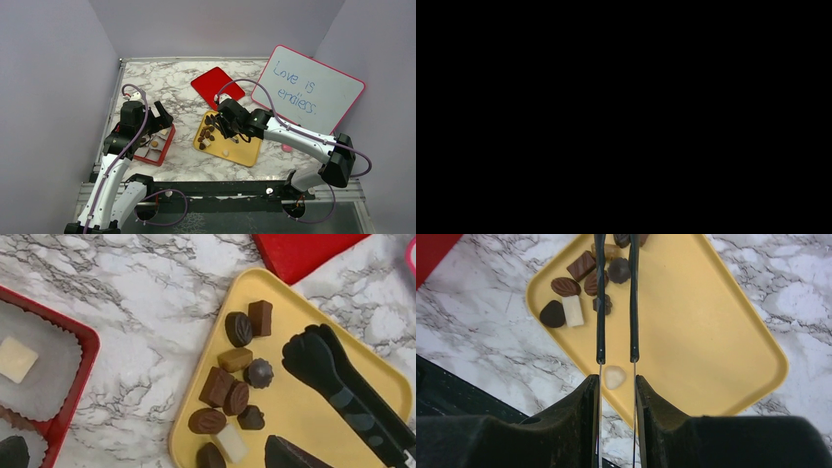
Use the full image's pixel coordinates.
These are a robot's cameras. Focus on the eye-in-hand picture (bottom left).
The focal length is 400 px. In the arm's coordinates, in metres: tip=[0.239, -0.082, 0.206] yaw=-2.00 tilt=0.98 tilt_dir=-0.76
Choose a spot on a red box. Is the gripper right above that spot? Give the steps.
Red box: at (81, 347)
Going straight down, the gripper lands at: (60, 426)
Error right in the image ≈ 0.023 m
Error up in the image ≈ 0.060 m
Image right, in the arm's axes = (cos(yaw), sin(yaw)) = (cos(-2.00), sin(-2.00)) = (-0.416, -0.909)
Image up, in the arm's axes = (-sin(yaw), cos(yaw)) = (0.909, -0.416)
Move = error right · image right + error up · image up = 0.023 · (-0.416, -0.909) + 0.060 · (0.909, -0.416) = (0.045, -0.046) m
Target = tip + move = (0.239, -0.082) + (0.045, -0.046) = (0.284, -0.128) m
Length of the move = √(0.045² + (-0.046)²) = 0.064 m
Lined up (within 0.02 m)? 0.064 ≥ 0.02, so no
